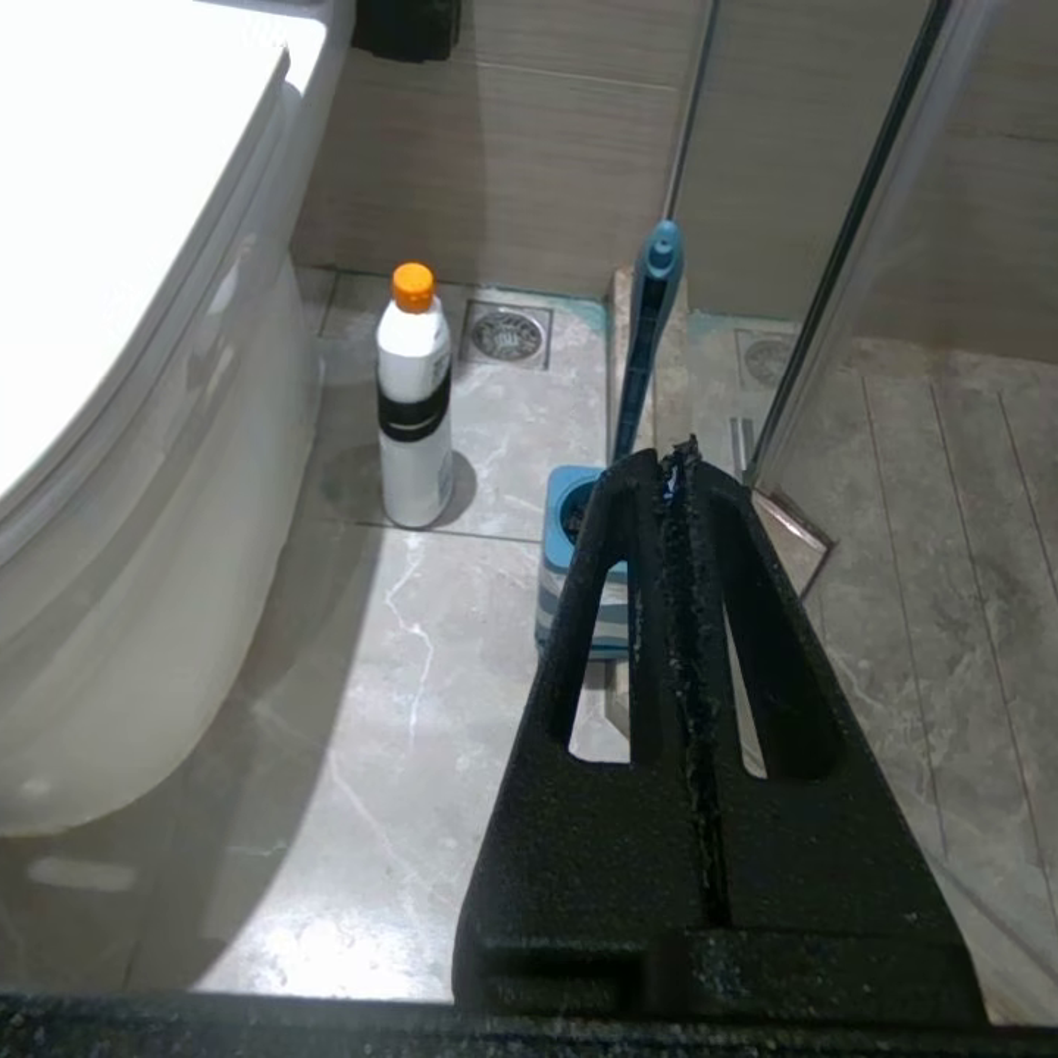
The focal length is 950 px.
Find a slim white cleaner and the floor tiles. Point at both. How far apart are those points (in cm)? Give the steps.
Slim white cleaner: pixel (416, 404), depth ≈ 78.5 cm
Floor tiles: pixel (394, 691), depth ≈ 81.4 cm
Difference in the image plane ≈ 24.3 cm
Depth difference = 81.4 - 78.5 = 2.9 cm
Total distance = √(difference in the image plane² + depth difference²) = √(24.3² + 2.9²) = 24.5 cm
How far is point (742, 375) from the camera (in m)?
1.036
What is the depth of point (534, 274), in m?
1.084
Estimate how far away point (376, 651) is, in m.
0.833
